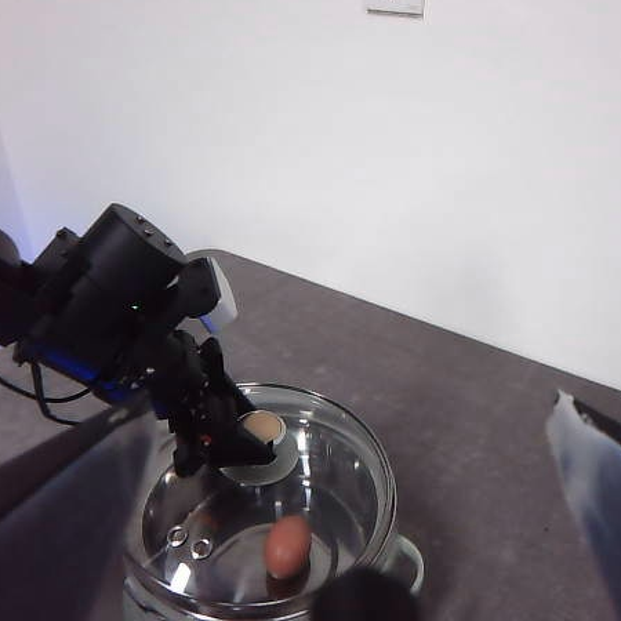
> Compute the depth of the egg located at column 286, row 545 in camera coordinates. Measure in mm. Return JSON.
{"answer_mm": 561}
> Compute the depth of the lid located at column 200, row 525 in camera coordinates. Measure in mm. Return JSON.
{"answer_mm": 620}
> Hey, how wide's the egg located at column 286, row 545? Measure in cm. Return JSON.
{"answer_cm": 4.1}
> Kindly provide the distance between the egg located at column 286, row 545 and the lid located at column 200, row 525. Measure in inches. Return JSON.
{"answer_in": 4.3}
